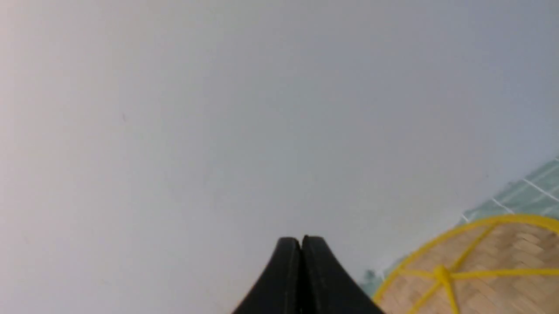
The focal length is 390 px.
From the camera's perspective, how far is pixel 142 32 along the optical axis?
461 mm

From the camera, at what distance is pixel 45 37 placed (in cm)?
46.1

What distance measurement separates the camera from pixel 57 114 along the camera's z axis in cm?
50.4

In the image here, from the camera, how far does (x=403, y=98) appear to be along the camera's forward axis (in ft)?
1.745

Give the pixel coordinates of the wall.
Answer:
(174,109)

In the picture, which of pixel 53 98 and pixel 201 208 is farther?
pixel 201 208

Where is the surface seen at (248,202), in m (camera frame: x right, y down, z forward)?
(-0.046, 0.062, 0.591)

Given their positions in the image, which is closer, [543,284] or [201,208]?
[543,284]

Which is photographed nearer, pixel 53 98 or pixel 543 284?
pixel 543 284

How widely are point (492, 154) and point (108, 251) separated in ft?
1.920

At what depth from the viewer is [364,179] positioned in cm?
57.5

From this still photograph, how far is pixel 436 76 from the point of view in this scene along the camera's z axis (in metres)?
0.520

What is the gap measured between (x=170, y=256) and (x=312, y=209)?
23.7cm

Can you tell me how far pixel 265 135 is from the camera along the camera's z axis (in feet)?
1.798

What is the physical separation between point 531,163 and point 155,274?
1.898 feet

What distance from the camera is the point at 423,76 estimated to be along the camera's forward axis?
518mm

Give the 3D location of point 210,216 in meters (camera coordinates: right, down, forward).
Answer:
(-0.104, 0.084, 0.599)

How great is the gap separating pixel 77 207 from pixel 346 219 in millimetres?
394
